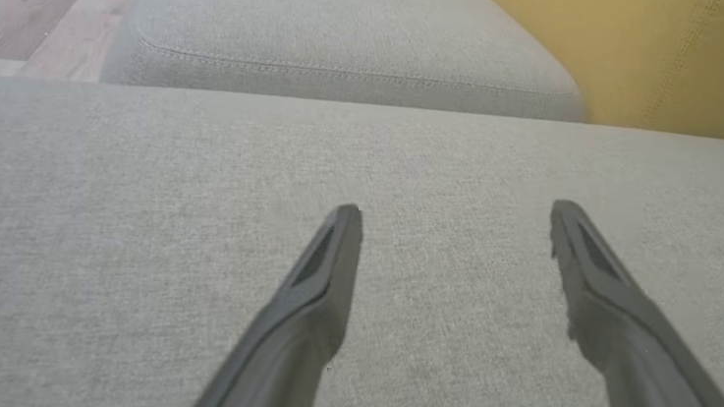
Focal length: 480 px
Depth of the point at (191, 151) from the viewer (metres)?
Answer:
0.274
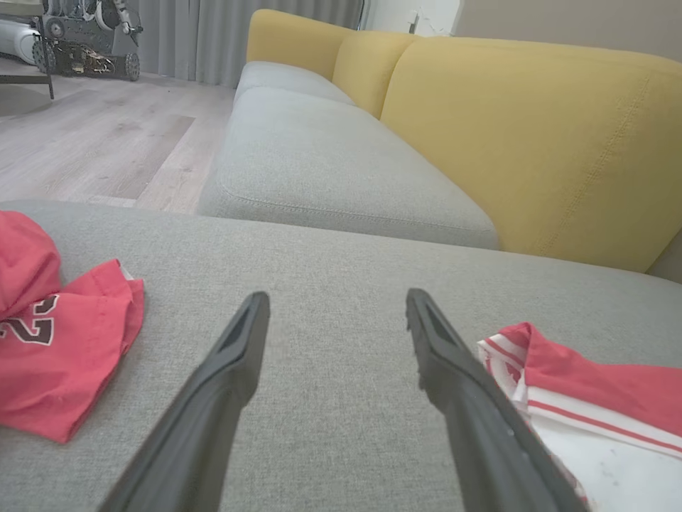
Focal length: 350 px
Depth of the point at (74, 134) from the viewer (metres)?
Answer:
1.488
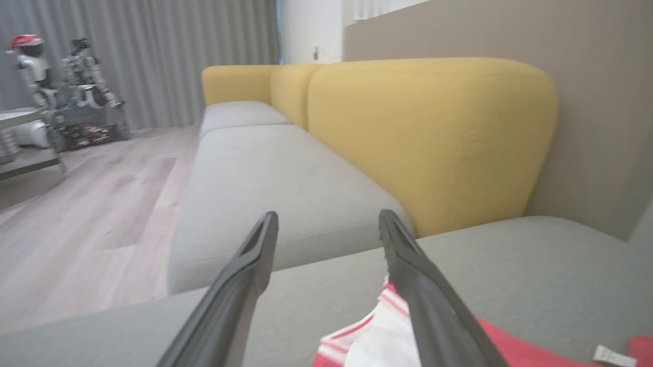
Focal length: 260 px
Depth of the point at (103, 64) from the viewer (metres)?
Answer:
2.731
